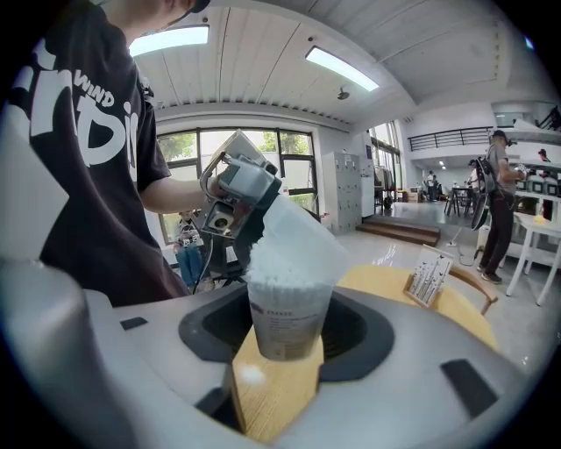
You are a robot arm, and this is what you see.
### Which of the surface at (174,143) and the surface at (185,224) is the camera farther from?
the surface at (174,143)

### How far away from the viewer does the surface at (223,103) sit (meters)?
1.85 m

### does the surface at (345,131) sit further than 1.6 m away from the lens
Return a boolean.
true

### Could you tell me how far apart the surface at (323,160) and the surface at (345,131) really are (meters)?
1.41 m

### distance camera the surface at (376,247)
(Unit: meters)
2.09 m

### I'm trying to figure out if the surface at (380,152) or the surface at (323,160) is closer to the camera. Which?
the surface at (323,160)

